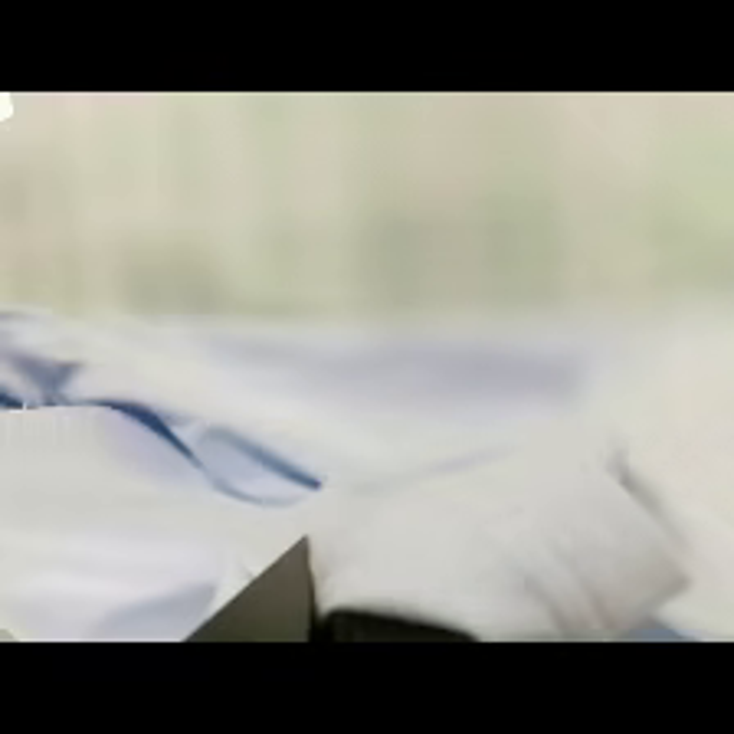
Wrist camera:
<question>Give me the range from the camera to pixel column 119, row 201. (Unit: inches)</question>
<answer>17.4</answer>
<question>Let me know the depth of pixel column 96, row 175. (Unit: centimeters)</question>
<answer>44.0</answer>
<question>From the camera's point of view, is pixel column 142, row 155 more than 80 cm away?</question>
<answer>No</answer>
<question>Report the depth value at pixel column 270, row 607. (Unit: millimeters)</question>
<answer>145</answer>
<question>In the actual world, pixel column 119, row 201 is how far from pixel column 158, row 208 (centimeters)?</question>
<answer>2.6</answer>
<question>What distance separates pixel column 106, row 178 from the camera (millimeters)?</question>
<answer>440</answer>
